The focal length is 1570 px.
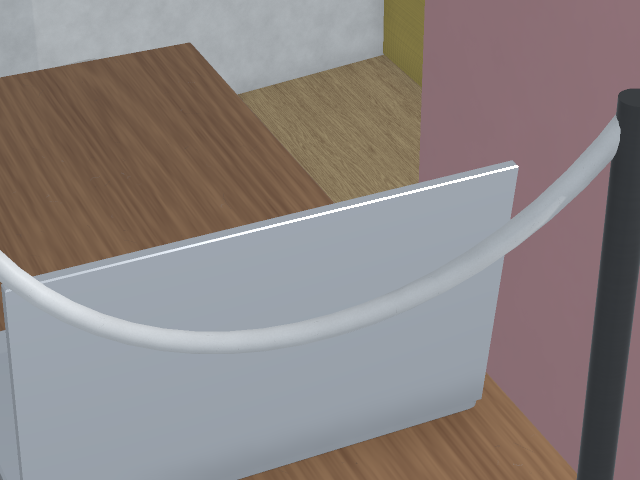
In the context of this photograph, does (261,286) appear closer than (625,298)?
No

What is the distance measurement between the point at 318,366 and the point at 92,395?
6.37 inches

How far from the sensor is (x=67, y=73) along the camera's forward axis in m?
1.655

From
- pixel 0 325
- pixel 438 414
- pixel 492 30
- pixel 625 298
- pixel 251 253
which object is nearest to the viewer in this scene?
pixel 625 298

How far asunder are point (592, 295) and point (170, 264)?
0.775 meters

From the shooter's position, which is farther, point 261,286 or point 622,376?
point 261,286

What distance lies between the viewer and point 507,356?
6.042 feet

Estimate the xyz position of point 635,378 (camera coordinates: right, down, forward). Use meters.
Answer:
(0.319, 0.140, 1.583)

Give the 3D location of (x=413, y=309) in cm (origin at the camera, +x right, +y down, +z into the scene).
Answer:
(6.4, 4.7, 107.0)

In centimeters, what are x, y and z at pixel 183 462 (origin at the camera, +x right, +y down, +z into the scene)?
(-9.2, 15.1, 106.1)

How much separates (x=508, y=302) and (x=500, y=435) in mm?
678

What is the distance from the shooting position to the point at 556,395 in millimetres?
1749

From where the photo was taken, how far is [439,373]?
3.686 ft

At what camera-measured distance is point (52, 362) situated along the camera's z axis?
95.5cm

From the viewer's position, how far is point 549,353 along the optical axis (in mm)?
1742

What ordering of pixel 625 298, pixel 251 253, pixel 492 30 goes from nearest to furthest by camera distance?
pixel 625 298 < pixel 251 253 < pixel 492 30

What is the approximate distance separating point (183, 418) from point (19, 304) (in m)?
0.167

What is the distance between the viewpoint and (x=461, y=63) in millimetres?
1785

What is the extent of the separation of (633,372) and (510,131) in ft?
0.996

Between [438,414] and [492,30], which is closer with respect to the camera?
[438,414]

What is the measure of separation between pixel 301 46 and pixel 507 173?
8.703 feet

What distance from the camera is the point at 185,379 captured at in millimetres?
1014

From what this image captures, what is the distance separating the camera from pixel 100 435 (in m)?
1.011
